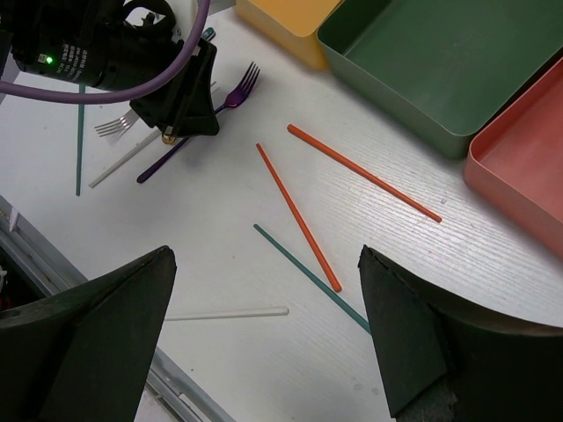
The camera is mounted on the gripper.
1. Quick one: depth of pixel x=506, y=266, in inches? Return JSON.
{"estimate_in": 11.2}
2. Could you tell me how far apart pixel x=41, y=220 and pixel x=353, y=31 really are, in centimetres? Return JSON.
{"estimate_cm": 50.4}
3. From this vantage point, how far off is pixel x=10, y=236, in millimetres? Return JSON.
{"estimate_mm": 542}
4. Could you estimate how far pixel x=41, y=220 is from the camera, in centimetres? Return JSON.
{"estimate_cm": 51.1}
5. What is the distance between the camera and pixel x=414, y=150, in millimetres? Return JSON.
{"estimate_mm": 333}
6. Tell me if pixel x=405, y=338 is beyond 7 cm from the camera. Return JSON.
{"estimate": true}
